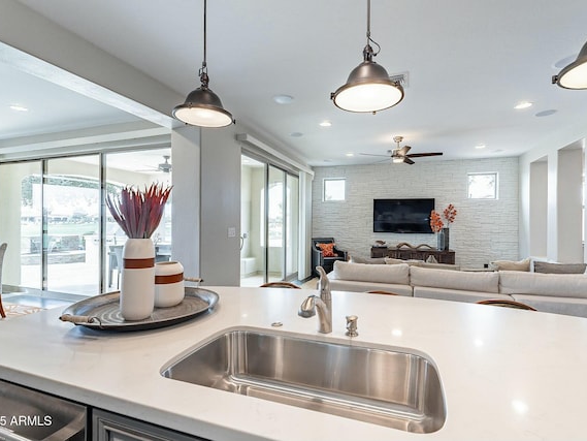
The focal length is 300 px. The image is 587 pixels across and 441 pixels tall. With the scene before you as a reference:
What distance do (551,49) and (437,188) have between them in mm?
4479

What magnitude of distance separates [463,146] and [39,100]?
620cm

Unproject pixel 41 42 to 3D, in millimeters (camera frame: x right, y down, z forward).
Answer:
(-1674, -1184, 2073)

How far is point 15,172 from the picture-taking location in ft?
17.5

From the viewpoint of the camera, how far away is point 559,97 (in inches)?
124

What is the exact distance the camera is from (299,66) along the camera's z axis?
2627 mm

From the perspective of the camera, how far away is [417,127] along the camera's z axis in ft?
14.0

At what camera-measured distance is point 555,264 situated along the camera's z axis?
2.89 m

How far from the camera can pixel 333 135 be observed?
4.80 m

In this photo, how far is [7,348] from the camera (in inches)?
41.7

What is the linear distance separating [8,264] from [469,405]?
710 cm

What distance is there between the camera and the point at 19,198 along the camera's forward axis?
208 inches

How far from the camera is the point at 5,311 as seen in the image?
422cm

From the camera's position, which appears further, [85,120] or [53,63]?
[85,120]

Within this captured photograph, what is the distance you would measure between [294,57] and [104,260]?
13.1 feet

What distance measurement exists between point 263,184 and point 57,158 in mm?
3265

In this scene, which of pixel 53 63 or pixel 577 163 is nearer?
pixel 53 63

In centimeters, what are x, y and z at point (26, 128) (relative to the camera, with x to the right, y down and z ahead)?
(-392, -135, 458)

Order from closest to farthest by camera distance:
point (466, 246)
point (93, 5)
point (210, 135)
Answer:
point (93, 5)
point (210, 135)
point (466, 246)

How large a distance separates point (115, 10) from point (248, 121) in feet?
7.20

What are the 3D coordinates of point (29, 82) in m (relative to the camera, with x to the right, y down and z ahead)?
(-2.59, -1.36, 3.07)

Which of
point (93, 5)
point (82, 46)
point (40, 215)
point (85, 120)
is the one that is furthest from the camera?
point (40, 215)
